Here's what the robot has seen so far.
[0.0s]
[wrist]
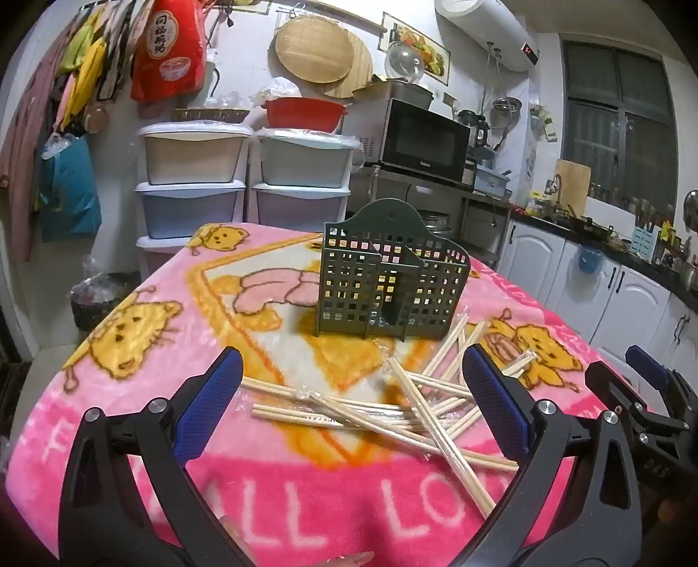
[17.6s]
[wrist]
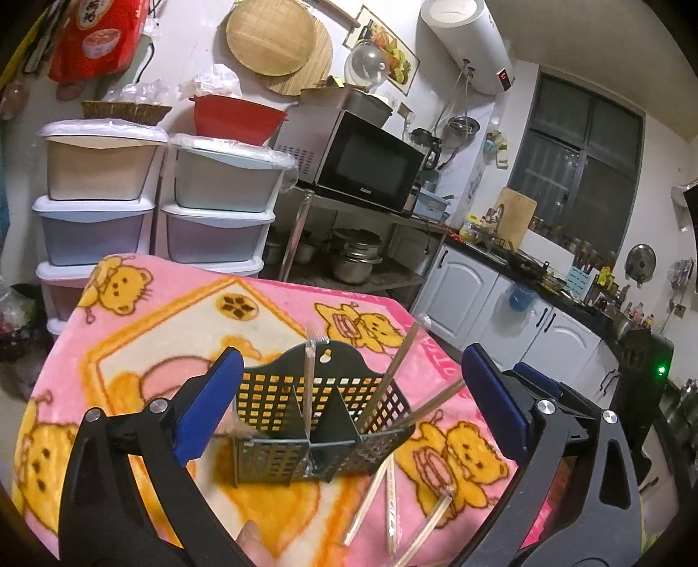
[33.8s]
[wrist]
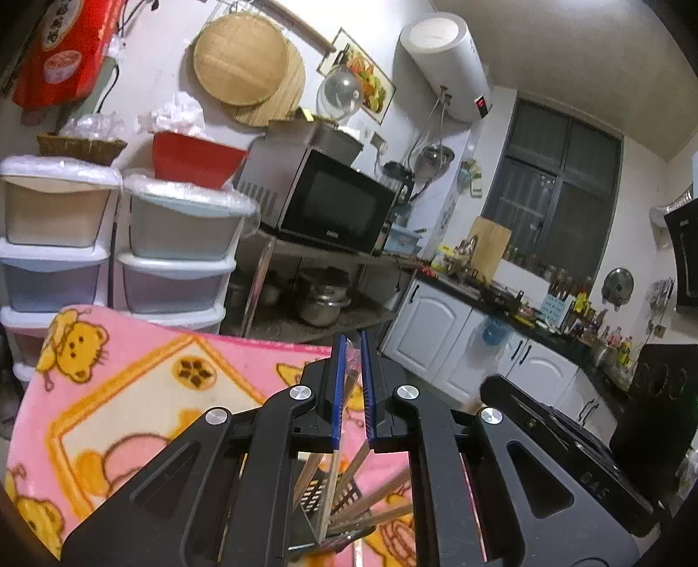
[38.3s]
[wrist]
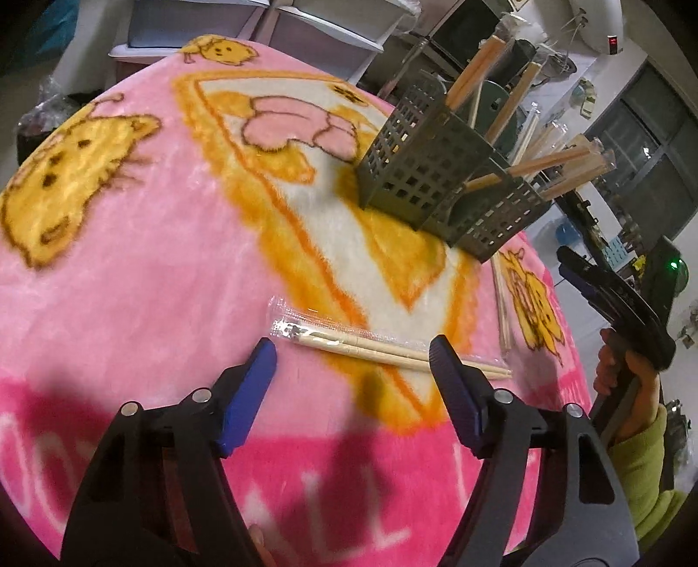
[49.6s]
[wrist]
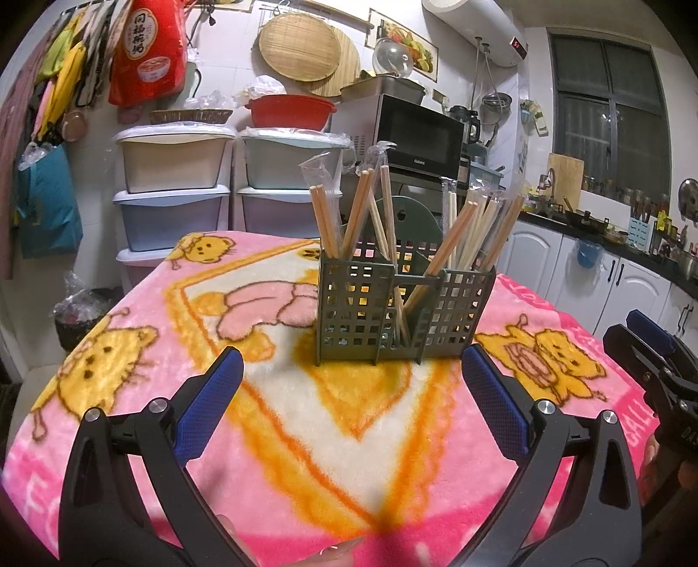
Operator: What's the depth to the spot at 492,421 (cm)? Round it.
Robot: 8cm
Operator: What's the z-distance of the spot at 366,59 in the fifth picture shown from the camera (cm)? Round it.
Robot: 103cm
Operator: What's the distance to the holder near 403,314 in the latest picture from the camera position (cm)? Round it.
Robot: 27cm
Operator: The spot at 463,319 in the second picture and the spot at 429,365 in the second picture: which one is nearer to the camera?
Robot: The spot at 429,365 in the second picture
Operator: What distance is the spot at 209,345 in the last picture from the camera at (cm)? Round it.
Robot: 26cm
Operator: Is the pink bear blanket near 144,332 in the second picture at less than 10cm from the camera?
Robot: No
